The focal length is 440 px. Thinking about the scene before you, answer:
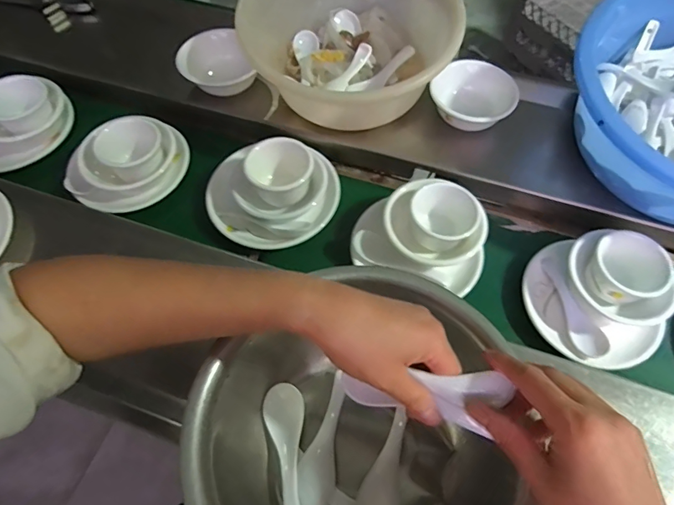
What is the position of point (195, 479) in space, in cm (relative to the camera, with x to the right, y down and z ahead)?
(-9.2, 14.8, 28.9)

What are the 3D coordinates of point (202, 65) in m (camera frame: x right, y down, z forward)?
(-0.186, -0.260, 0.612)

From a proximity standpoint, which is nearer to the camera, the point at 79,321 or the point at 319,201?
the point at 79,321

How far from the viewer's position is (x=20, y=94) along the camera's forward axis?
61.0 cm

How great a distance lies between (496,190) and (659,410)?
301 mm

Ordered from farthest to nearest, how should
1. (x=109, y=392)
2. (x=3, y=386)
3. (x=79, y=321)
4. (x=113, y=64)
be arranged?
1. (x=113, y=64)
2. (x=109, y=392)
3. (x=79, y=321)
4. (x=3, y=386)

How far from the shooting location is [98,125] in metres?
0.569

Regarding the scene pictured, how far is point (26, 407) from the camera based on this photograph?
261 millimetres

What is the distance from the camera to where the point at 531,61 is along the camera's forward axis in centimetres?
140.8

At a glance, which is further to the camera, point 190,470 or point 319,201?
point 319,201

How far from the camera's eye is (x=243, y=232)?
534 millimetres

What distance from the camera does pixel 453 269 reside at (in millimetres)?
500

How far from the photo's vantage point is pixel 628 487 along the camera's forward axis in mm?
218

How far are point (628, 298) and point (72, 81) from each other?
2.583ft

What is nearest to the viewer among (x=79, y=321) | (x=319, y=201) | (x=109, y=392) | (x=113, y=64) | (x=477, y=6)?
(x=79, y=321)

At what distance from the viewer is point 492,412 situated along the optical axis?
0.273 m

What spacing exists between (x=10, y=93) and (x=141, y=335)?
1.692 ft

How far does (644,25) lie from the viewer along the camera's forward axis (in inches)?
21.02

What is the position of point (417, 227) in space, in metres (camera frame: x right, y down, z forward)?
(0.094, -0.029, 0.501)

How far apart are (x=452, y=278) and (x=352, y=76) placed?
0.304m

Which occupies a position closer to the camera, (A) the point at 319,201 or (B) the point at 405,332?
(B) the point at 405,332

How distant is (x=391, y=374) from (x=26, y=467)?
54.09 inches

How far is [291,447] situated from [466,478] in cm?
14.7
